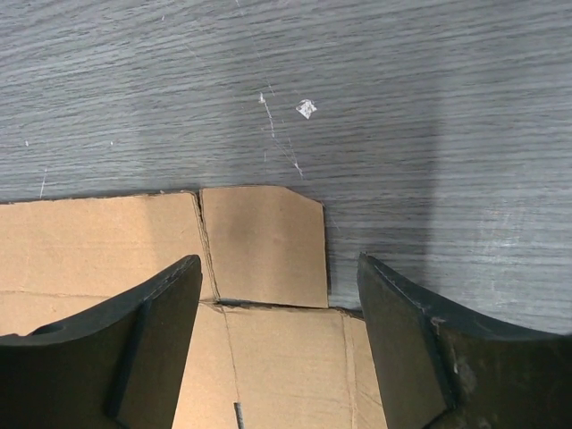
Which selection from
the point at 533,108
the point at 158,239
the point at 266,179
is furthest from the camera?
the point at 158,239

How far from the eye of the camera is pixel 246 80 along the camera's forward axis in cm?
14.6

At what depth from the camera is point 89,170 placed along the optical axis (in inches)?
7.19

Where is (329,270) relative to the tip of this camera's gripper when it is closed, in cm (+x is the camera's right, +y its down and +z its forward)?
(2.4, 0.5, 0.8)

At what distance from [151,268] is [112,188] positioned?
0.153ft

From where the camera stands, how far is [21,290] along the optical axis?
22.5cm

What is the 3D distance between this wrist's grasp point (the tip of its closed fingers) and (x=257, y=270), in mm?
21

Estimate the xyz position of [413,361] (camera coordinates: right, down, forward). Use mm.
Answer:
(33, 36, 87)

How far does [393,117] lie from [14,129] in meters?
0.20

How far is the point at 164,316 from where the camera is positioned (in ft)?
0.35

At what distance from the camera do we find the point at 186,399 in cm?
20.6

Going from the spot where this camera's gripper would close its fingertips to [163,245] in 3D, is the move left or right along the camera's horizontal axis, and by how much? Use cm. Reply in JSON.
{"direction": "left", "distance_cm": 5.9}

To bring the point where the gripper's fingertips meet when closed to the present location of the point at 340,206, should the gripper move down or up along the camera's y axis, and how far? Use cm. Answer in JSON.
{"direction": "up", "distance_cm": 2.3}

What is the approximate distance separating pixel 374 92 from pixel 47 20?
0.16 meters

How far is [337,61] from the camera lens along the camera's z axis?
133 mm

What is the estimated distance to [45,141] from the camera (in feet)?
0.61

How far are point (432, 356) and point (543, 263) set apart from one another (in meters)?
0.09

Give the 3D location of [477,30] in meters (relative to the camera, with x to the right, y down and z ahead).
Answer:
(0.066, -0.064, 0.117)

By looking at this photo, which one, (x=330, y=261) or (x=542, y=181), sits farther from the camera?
(x=330, y=261)

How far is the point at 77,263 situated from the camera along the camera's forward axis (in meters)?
0.20

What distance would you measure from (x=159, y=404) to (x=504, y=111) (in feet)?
0.48

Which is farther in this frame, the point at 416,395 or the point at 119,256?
the point at 119,256

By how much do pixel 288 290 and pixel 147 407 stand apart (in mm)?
84

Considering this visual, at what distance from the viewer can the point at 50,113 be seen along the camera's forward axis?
0.593ft

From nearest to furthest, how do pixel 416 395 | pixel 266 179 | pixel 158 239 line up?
1. pixel 416 395
2. pixel 266 179
3. pixel 158 239

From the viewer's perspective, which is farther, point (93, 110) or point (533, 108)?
point (93, 110)

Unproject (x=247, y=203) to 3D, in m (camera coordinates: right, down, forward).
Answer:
(-0.016, -0.007, 0.160)
